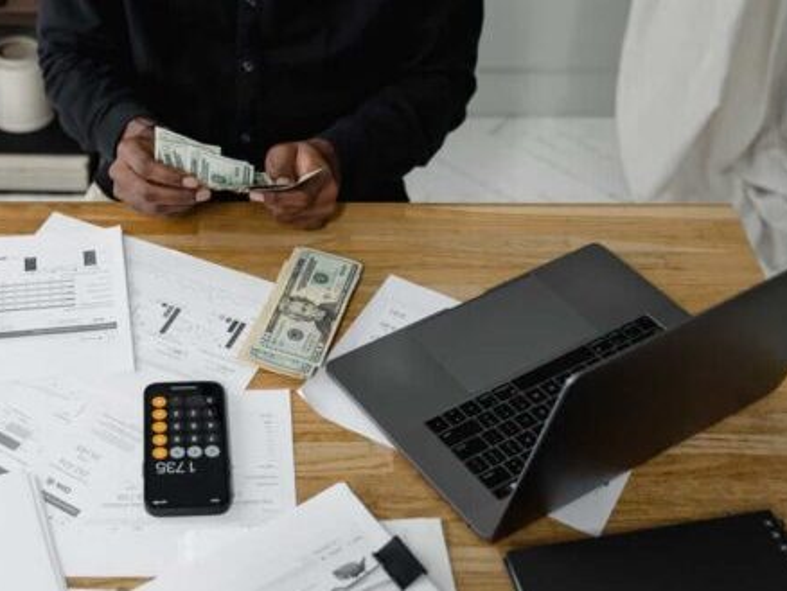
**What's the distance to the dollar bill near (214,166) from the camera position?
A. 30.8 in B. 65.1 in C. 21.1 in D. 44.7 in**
B

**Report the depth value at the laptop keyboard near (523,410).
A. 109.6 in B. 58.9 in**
B

